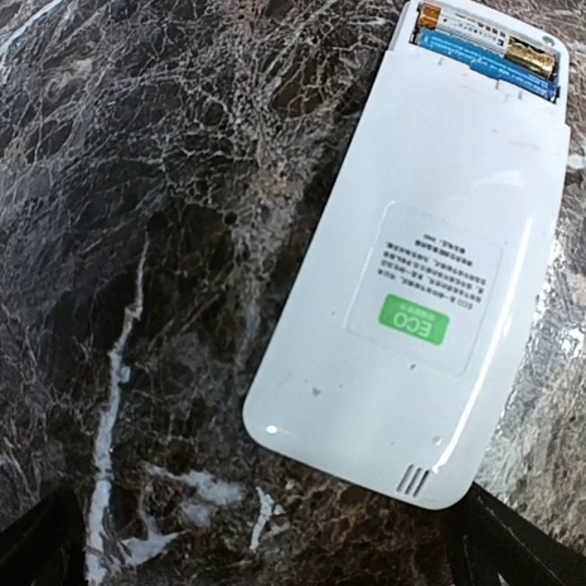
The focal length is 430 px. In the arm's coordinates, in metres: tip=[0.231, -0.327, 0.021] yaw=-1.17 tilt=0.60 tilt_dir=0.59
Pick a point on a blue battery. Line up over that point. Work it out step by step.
Blue battery: at (480, 59)
Where the gripper would land: (270, 502)
Offset right in the picture ≈ 0.061 m
Offset up in the picture ≈ 0.112 m
Picture right, in the arm's axes = (cos(yaw), sin(yaw)) = (cos(-1.17), sin(-1.17)) = (0.390, -0.921)
Picture up, in the arm's axes = (-sin(yaw), cos(yaw)) = (0.921, 0.390)
Move = offset right × picture right + offset up × picture up = 0.061 × (0.390, -0.921) + 0.112 × (0.921, 0.390) = (0.127, -0.013) m
Target = tip + move = (0.231, -0.327) + (0.127, -0.013) = (0.358, -0.340) m
Distance to move = √(0.127² + (-0.013)²) = 0.128 m
Lined up already (within 0.02 m)? 0.128 ≥ 0.02, so no
